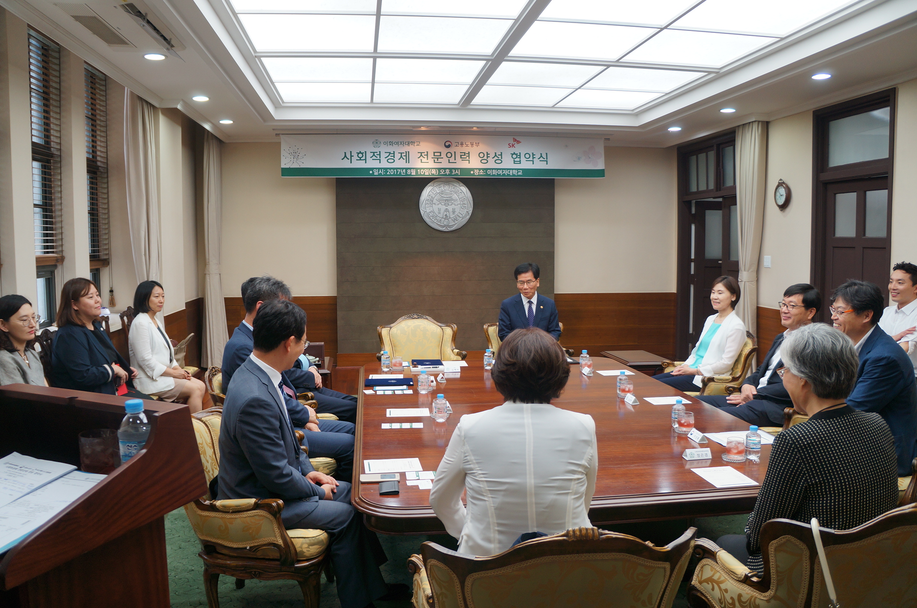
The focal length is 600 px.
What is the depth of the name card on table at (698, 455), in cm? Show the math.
Edge pixels: (682, 455), (711, 453)
Actual span ≈ 11.8 cm
Span in pixels = √((711 - 682)² + (455 - 453)²) = 29 px
Distance from the camera = focal length × actual span / span in pixels = 600 × 11.8 / 29 = 244.1 cm
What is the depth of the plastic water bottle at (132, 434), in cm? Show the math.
Edge pixels: (139, 399), (123, 462)
Actual span ≈ 13.3 cm
Span in pixels = √((139 - 123)² + (462 - 399)²) = 65 px
Distance from the camera = focal length × actual span / span in pixels = 600 × 13.3 / 65 = 122.8 cm
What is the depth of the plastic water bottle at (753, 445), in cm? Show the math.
Edge pixels: (753, 425), (753, 462)
Actual span ≈ 15.2 cm
Span in pixels = 462 - 425 = 37 px
Distance from the camera = focal length × actual span / span in pixels = 600 × 15.2 / 37 = 246.5 cm
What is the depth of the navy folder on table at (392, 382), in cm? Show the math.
Edge pixels: (364, 382), (413, 382)
Actual span ≈ 31.4 cm
Span in pixels = 413 - 364 = 49 px
Distance from the camera = focal length × actual span / span in pixels = 600 × 31.4 / 49 = 384.5 cm
